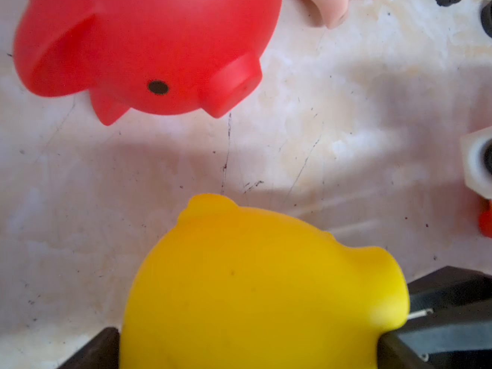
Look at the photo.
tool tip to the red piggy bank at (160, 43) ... 10.2 cm.
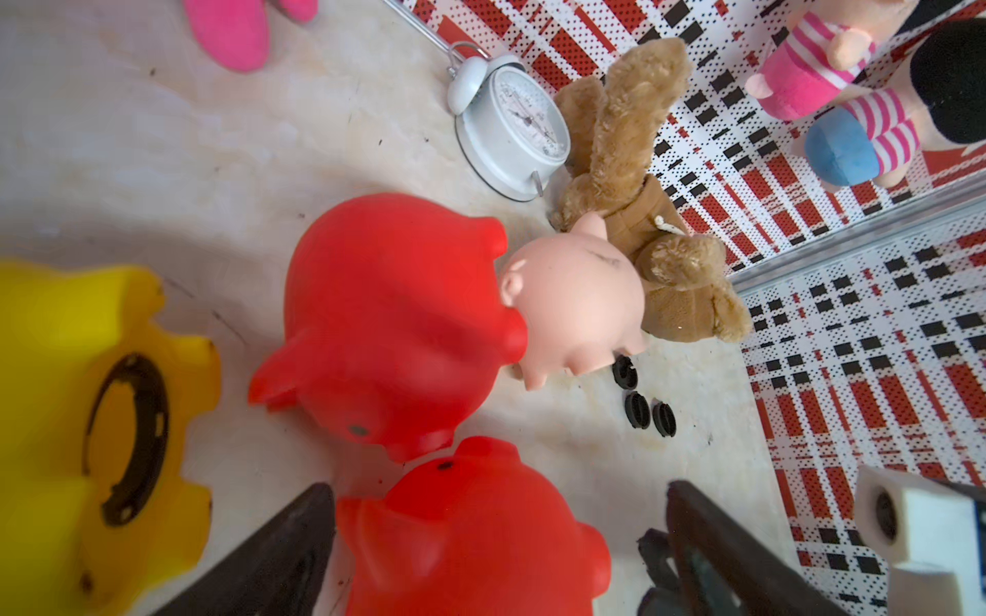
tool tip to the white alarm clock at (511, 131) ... 29.1 cm.
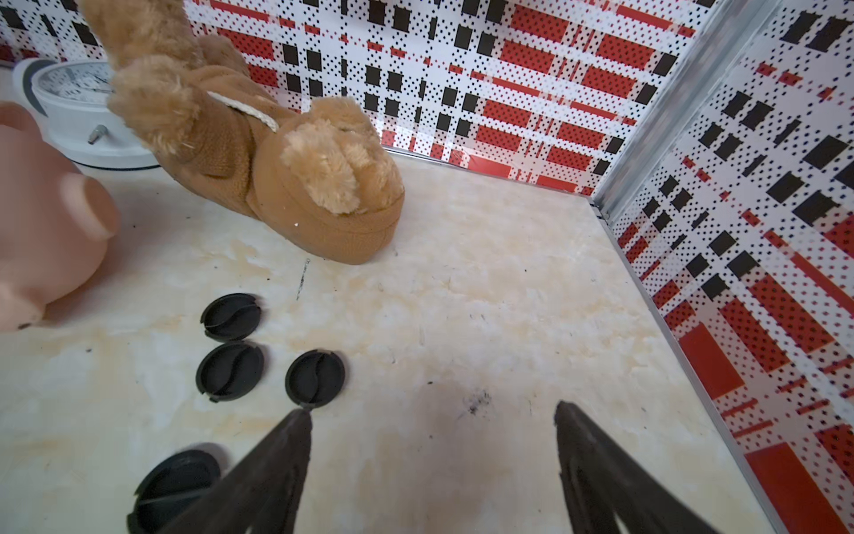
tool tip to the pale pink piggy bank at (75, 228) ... 23.3 cm.
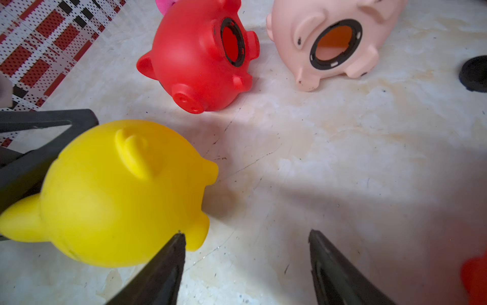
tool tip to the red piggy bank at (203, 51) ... 15.5 cm.
